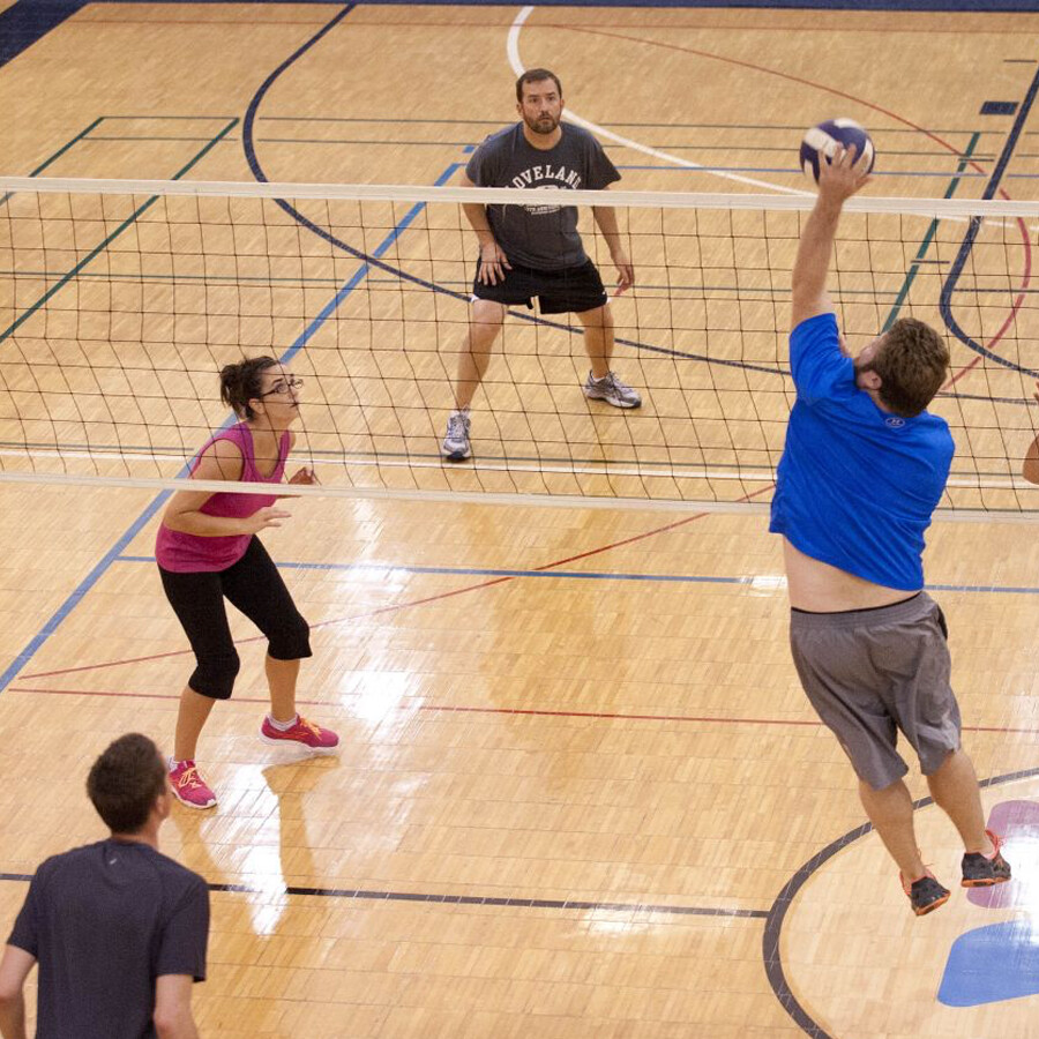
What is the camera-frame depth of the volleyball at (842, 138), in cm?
1110.2
